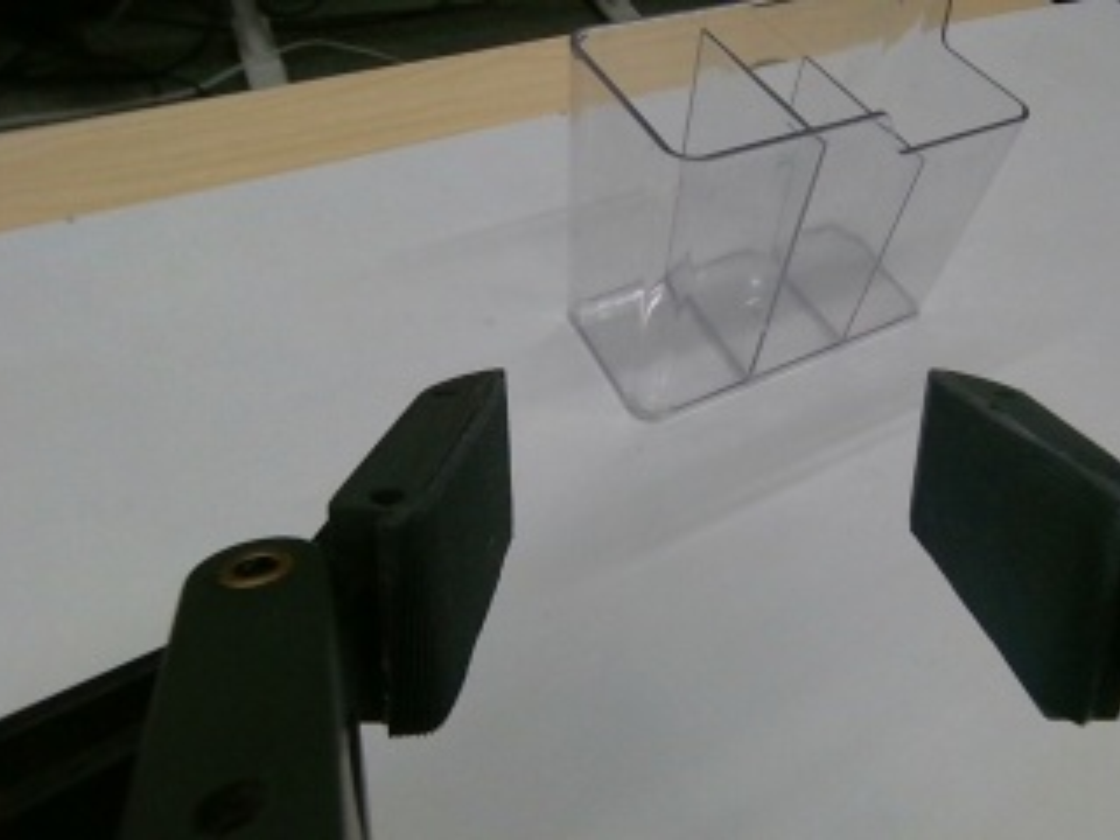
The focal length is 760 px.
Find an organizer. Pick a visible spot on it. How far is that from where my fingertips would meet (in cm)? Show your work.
Where the fingertips would meet: at (733, 433), depth ~ 11.2 cm
Organizer: at (775, 201), depth ~ 20.5 cm
Ahead = object depth - fingertip depth = 20.5 - 11.2 = 9.3 cm
Right of the fingertips ~ 2.0 cm
Down from the fingertips ~ -6.1 cm
Distance = sqrt(ahead**2 + right**2 + down**2) = sqrt(9.3**2 + 2.0**2 + (-6.1)**2) = 11.3 cm
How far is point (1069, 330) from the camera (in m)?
0.299
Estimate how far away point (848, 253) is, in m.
0.239
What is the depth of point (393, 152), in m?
0.320
